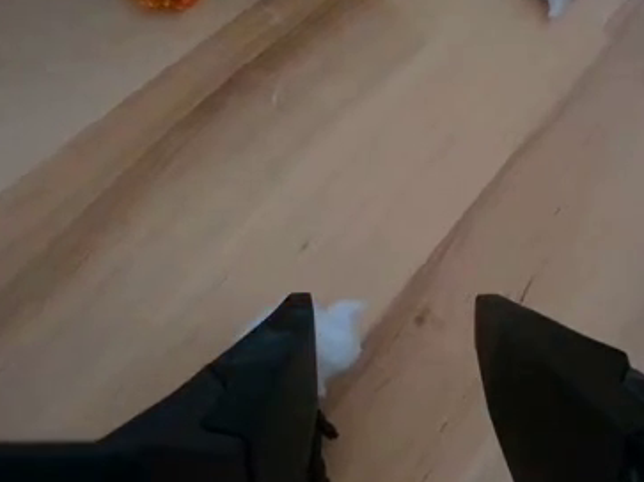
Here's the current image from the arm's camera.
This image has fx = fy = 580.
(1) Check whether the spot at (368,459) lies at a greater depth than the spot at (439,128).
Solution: no
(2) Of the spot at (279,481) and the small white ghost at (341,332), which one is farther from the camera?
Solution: The more distant is the small white ghost at (341,332).
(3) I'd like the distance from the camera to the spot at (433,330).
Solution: Looks like 168 mm.
